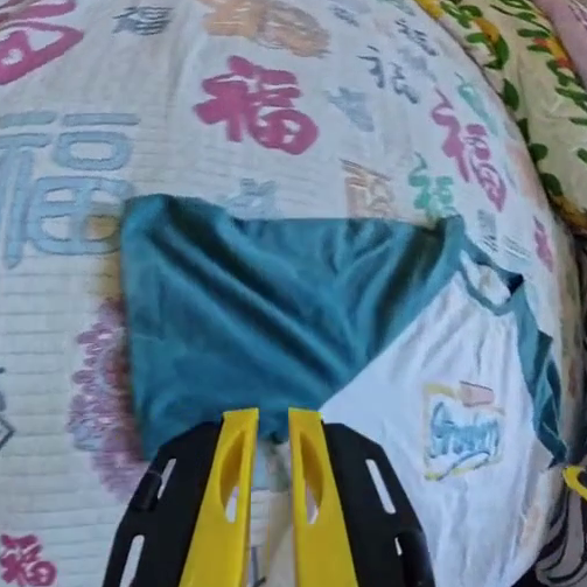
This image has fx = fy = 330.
[INFO] camera range to the spot at (339,297): 325 millimeters.
[INFO] the spot at (177,242) range from camera: 263 millimeters.
[INFO] the spot at (30,421) observed depth: 176 millimeters.
[INFO] the spot at (500,447) z-depth: 436 millimeters.
[INFO] dist the spot at (339,297) to the spot at (30,421): 287 millimeters.
